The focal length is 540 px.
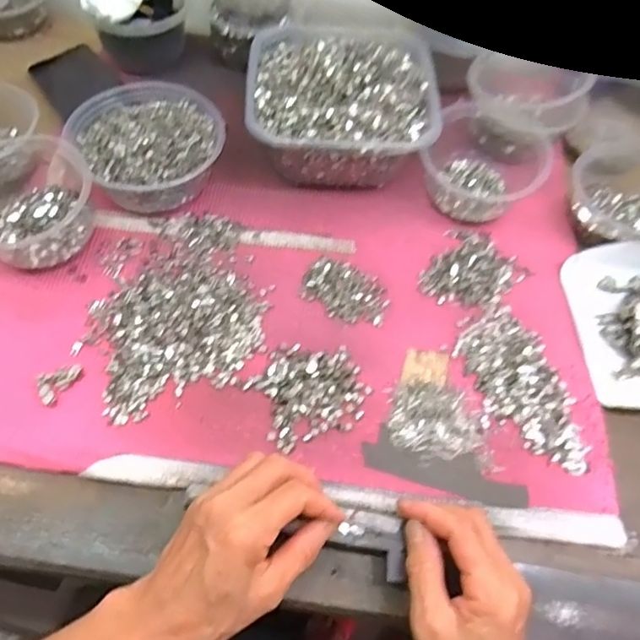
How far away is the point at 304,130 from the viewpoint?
0.472 meters

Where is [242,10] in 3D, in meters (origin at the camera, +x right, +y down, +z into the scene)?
(-0.081, -0.324, 0.568)

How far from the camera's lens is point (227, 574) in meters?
0.296

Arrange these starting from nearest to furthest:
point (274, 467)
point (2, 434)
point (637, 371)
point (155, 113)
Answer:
point (274, 467), point (2, 434), point (637, 371), point (155, 113)

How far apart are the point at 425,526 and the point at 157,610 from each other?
0.165m

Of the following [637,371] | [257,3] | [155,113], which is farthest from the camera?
[257,3]

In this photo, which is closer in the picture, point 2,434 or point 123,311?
point 2,434

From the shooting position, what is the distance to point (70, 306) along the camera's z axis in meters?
0.449

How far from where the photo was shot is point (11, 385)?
0.407 metres

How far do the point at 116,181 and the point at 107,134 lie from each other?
0.183 ft

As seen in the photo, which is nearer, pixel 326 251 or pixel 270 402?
pixel 270 402

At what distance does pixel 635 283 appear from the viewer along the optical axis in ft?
1.610

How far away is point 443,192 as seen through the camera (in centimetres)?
52.7

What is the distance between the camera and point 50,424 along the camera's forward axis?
1.309ft

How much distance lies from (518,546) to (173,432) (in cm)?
26.2

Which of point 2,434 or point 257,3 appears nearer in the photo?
point 2,434

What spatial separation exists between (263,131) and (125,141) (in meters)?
0.120

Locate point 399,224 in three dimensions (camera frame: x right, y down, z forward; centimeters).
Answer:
(7.7, -9.3, 52.4)

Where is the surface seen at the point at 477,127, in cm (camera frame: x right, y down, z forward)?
(16.4, -20.0, 56.4)

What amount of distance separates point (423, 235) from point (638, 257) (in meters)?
0.194

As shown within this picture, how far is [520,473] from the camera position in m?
0.402

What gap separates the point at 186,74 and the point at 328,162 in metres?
0.256

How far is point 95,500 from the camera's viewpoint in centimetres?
38.5
